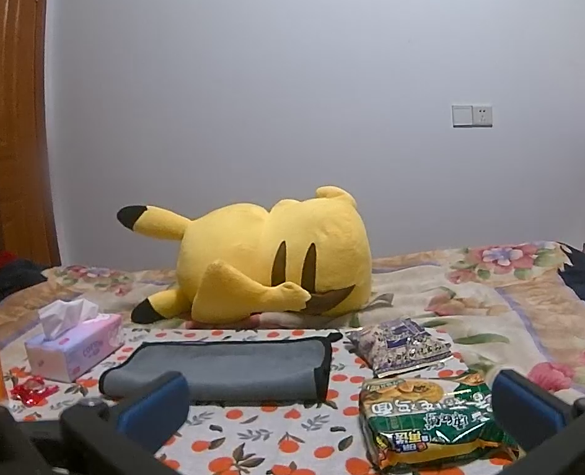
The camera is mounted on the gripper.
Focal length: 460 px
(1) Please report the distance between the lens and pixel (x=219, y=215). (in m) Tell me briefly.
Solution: Looks like 0.92 metres.
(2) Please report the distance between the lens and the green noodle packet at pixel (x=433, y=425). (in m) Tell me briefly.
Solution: Looks like 0.39 metres.
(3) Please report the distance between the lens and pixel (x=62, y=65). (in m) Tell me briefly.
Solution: Looks like 2.02 metres.
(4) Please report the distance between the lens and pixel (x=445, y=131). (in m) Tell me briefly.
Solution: Looks like 1.81 metres.
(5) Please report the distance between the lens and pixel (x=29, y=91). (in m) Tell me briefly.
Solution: Looks like 1.91 metres.
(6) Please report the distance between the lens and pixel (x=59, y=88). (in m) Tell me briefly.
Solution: Looks like 2.04 metres.
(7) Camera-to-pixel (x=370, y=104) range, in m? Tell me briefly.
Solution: Its depth is about 1.85 metres.
